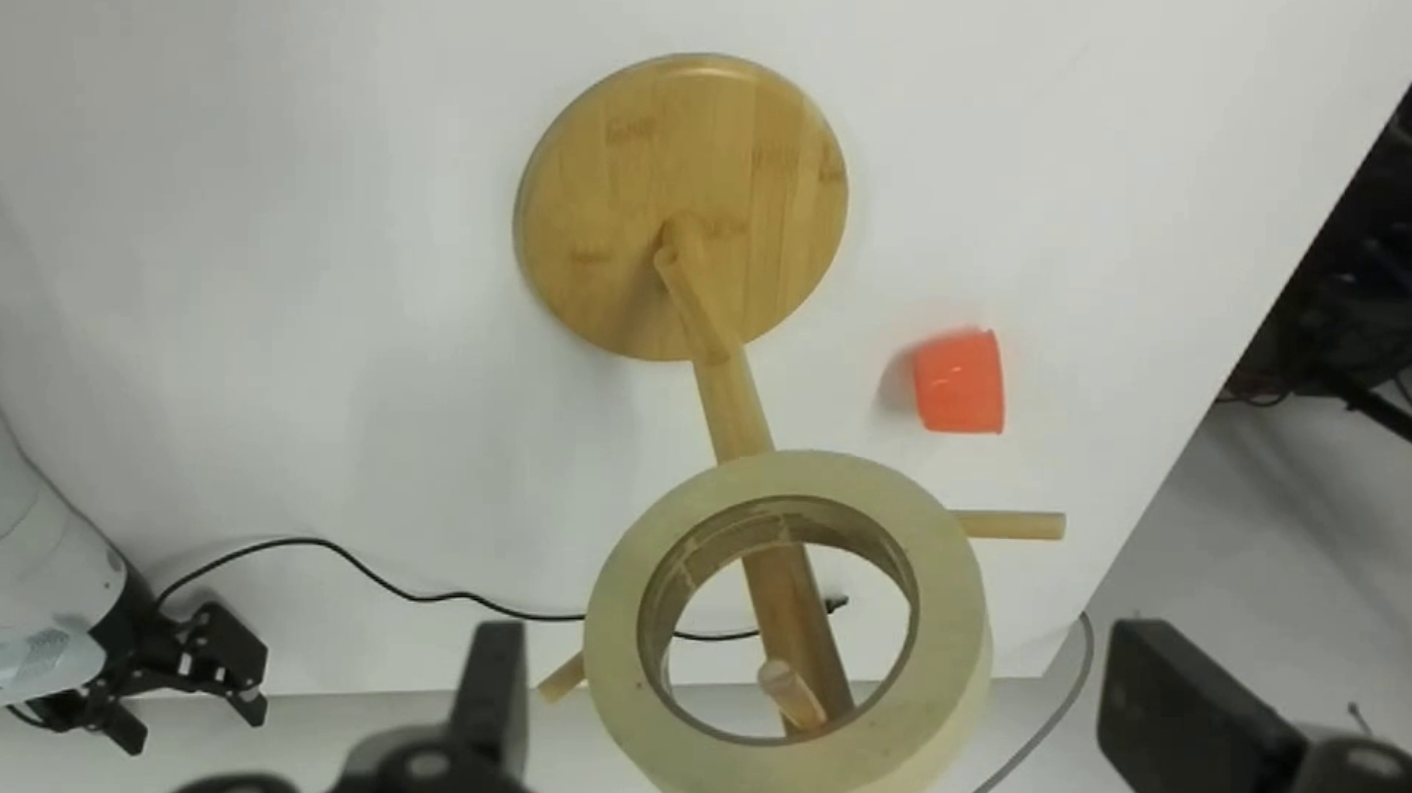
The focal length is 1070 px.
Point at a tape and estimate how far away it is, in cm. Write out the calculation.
Location: (797, 787)
Endpoints: (589, 685), (985, 606)
Span in the image = sqrt((985 - 589)^2 + (685 - 606)^2) = 404 px
Real span ≈ 10.7 cm
Distance = focal length * real span / span in the image = 1070 * 10.7 / 404 = 28.3 cm
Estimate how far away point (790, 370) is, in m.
0.611
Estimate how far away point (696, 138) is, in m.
0.490
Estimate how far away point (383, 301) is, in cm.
55.6
